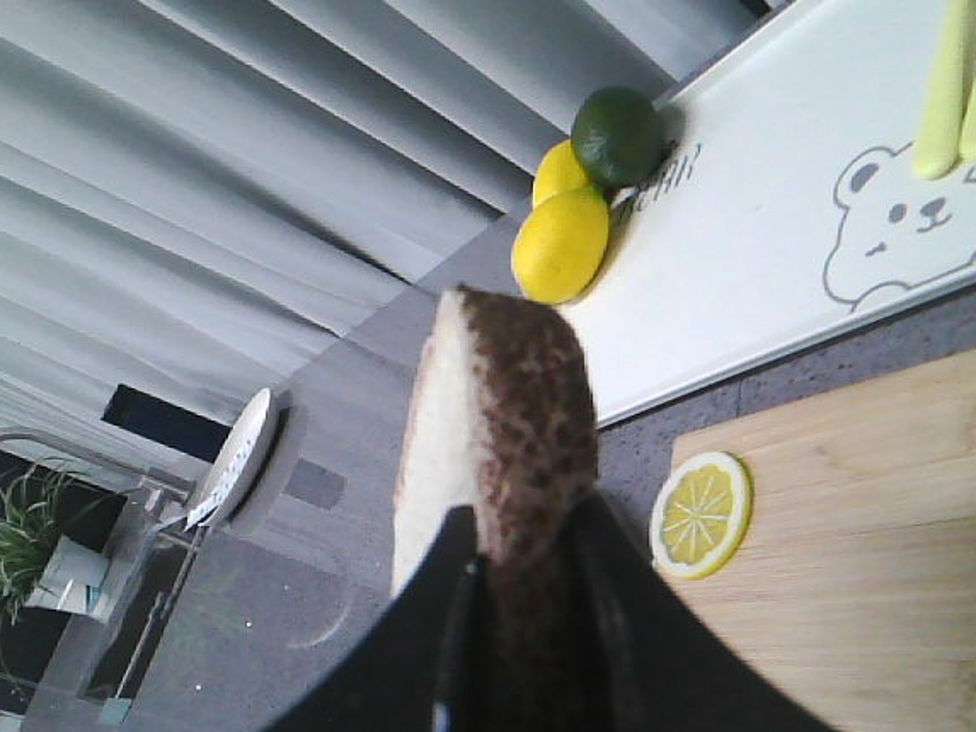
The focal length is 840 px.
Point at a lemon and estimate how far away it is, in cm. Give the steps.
Position in the image: (700, 516)
Endpoints: (700, 455), (700, 576)
Span in the image = 576 - 455 = 121 px
Physical span ≈ 5.7 cm
Depth = focal length · physical span / span in the image = 840 · 5.7 / 121 = 39.6 cm
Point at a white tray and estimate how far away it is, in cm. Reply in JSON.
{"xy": [746, 259], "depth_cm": 46.5}
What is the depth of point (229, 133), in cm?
85.2
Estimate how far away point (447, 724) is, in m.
0.066
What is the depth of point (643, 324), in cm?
51.9
